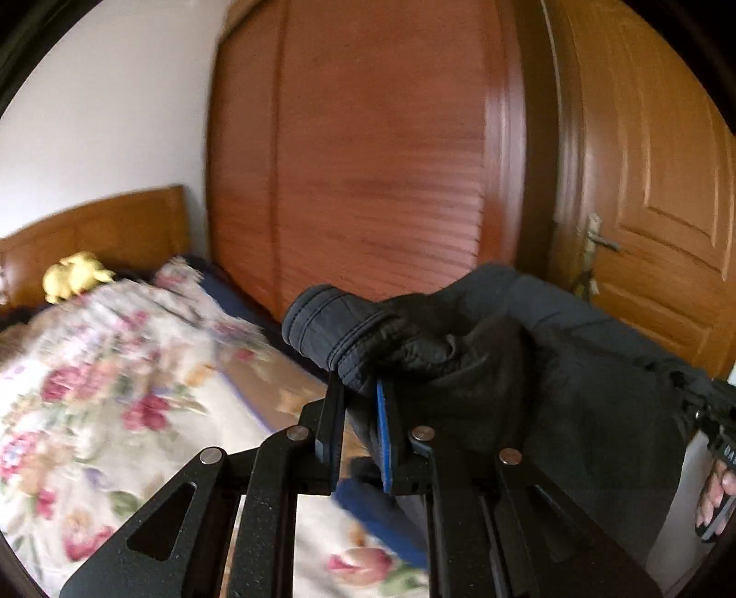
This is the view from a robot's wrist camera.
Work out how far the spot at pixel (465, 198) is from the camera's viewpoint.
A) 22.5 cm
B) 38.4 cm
B)
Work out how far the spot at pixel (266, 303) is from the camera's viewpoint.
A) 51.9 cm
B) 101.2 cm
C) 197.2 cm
B)
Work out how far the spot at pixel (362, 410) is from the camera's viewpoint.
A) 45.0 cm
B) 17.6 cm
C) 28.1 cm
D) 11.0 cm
D)
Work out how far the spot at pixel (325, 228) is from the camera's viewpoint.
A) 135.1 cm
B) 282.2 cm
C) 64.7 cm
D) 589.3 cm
C)
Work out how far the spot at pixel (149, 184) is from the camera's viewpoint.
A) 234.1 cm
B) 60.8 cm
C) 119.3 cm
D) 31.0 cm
C)
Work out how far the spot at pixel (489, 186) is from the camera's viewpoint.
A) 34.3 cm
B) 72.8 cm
A)
